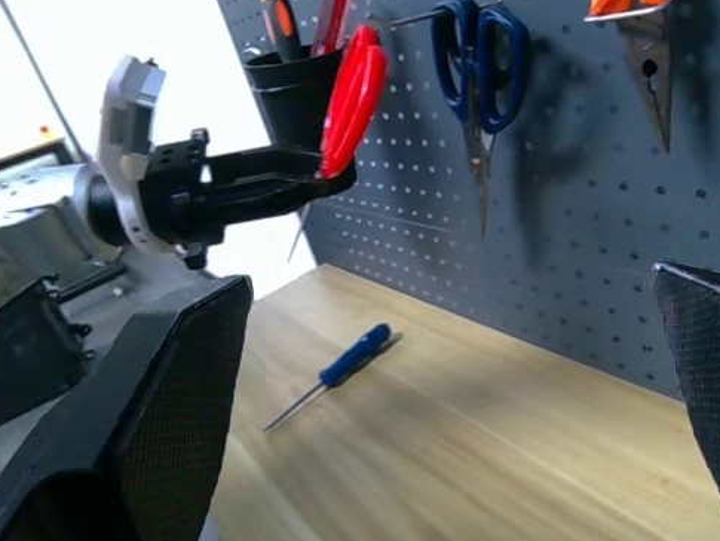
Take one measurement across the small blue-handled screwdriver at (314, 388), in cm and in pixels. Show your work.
Actual size ~ 15.2 cm
Endpoints: (262, 428), (391, 330)
Size in pixels = sqrt((391 - 262)**2 + (428 - 330)**2) = 162 px
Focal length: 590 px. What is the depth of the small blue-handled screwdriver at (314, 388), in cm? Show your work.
Distance = focal length * actual size / size in pixels = 590 * 15.2 / 162 = 55.4 cm
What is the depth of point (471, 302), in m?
0.557
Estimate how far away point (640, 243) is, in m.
0.360
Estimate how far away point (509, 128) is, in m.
0.404
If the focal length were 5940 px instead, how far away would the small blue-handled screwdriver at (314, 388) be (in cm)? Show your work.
Distance = focal length * actual size / size in pixels = 5940 * 15.2 / 162 = 557.3 cm
